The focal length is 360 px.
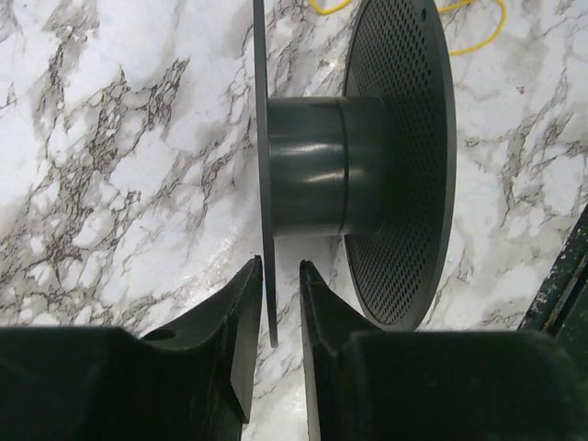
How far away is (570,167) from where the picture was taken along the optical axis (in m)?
0.330

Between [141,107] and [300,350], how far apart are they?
251 millimetres

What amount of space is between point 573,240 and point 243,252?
0.304 metres

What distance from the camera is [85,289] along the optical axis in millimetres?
302

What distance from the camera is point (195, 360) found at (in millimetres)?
61

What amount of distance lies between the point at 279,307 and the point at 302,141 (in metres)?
0.178

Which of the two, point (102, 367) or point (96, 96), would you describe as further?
point (96, 96)

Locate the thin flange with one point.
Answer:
(260, 138)

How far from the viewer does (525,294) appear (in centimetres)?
32.6

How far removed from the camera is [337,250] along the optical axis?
315 millimetres

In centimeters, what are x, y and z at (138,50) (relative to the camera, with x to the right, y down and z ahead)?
(-13.7, -15.0, 30.8)

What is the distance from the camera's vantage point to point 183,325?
0.271 feet

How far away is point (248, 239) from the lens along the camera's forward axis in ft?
1.020

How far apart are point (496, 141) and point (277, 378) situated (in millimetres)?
291

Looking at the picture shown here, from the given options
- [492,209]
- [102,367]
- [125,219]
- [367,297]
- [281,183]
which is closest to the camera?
[102,367]

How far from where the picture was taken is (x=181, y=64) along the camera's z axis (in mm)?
310

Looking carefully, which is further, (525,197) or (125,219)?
(525,197)

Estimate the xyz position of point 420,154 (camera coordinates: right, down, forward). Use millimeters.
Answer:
(52, -29, 150)
